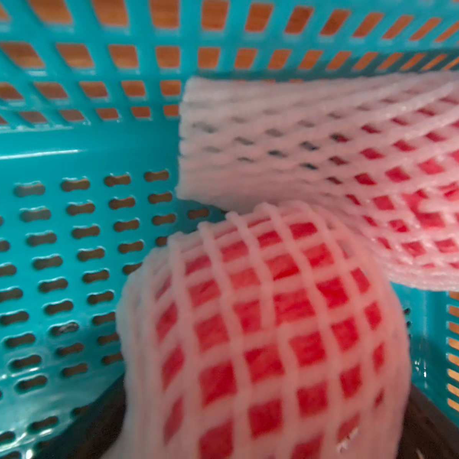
Distance from the claw tips to the blue basket at (x=41, y=87) is estimated at 111mm.
